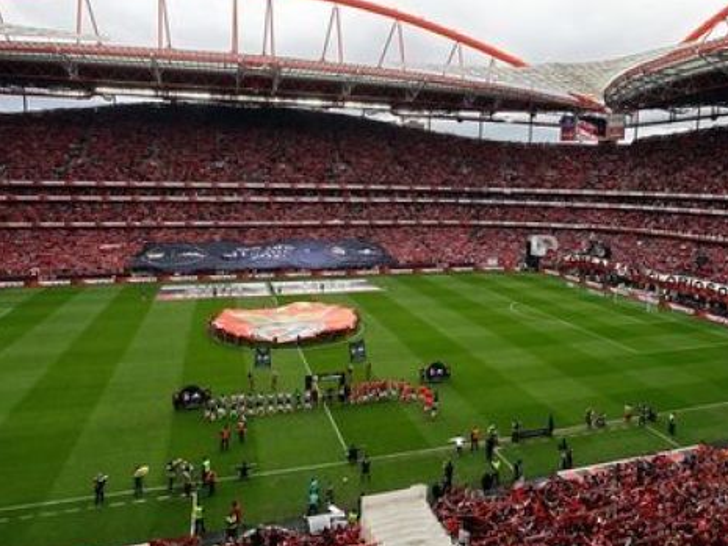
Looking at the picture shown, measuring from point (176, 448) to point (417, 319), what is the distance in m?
20.8

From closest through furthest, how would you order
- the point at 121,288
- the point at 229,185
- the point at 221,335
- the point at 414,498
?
the point at 414,498 < the point at 221,335 < the point at 121,288 < the point at 229,185

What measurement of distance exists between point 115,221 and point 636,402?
49444 millimetres

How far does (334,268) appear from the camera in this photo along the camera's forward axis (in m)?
57.1

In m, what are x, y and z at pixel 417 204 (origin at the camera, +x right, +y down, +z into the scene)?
(6.03, -7.77, 68.95)

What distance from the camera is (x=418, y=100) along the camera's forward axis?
69.0m

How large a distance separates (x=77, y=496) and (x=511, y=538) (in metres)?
13.3

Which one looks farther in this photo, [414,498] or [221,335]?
[221,335]

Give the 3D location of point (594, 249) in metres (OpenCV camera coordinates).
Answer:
(23.79, -2.44, 62.40)

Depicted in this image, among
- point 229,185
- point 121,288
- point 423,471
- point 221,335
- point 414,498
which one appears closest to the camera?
point 414,498

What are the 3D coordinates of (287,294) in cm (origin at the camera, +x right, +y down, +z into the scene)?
(-576, 164, 4708)

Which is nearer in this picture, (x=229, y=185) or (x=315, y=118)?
(x=229, y=185)

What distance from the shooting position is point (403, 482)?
19913mm

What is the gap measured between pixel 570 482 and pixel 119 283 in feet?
143

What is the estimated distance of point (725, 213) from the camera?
54961 millimetres

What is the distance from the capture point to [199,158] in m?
66.9

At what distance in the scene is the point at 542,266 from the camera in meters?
60.6

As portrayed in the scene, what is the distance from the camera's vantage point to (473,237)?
218 feet

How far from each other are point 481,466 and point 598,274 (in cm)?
3795

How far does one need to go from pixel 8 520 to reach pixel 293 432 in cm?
927

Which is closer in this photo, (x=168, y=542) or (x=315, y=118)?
(x=168, y=542)

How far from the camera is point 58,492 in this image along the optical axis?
1961cm

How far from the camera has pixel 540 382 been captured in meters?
28.5
